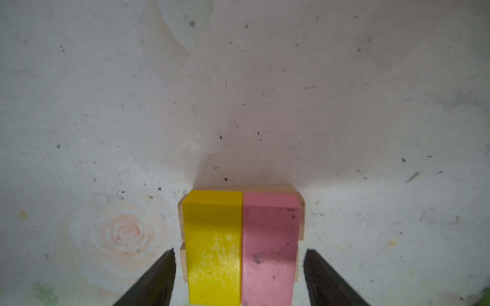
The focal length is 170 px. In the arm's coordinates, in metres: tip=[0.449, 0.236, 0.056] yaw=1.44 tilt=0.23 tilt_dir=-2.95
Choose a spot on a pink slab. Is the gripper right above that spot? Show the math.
Pink slab: at (269, 238)
Spot straight below the gripper: (238, 259)
Gap right in the image: about 0.015 m
Gap up in the image: about 0.015 m
Image right, in the arm's axes = (cos(yaw), sin(yaw)) = (cos(1.44), sin(1.44)) = (0.130, 0.991)
Image up, in the arm's axes = (-sin(yaw), cos(yaw)) = (-0.991, 0.130)
Move = gap right * image right + gap up * image up = 0.015 * (0.130, 0.991) + 0.015 * (-0.991, 0.130) = (-0.013, 0.017) m
New position = tip + move = (0.449, 0.236) + (-0.013, 0.017) = (0.436, 0.253) m
Distance to move = sqrt((-0.013)^2 + 0.017^2) = 0.021 m
Lined up (within 0.02 m)? 0.021 >= 0.02, so no
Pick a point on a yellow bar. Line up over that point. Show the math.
Yellow bar: at (212, 238)
Spot straight below the gripper: (238, 259)
Gap right in the image: about -0.014 m
Gap up in the image: about 0.013 m
Image right, in the arm's axes = (cos(yaw), sin(yaw)) = (cos(1.44), sin(1.44)) = (0.130, 0.991)
Image up, in the arm's axes = (-sin(yaw), cos(yaw)) = (-0.991, 0.130)
Move = gap right * image right + gap up * image up = -0.014 * (0.130, 0.991) + 0.013 * (-0.991, 0.130) = (-0.015, -0.012) m
New position = tip + move = (0.449, 0.236) + (-0.015, -0.012) = (0.434, 0.224) m
Distance to move = sqrt((-0.015)^2 + (-0.012)^2) = 0.019 m
Lined up before the move (within 0.02 m)? 0.019 < 0.02, so yes
